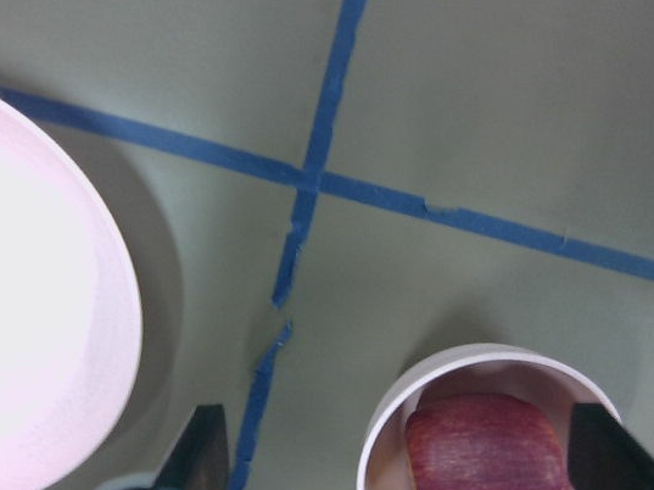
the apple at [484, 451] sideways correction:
Right 1.7 inches.
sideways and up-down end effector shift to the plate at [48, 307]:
Left 6.2 inches, up 0.2 inches.
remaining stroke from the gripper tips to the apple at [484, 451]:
3.1 inches.
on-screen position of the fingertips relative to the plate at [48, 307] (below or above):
Below.
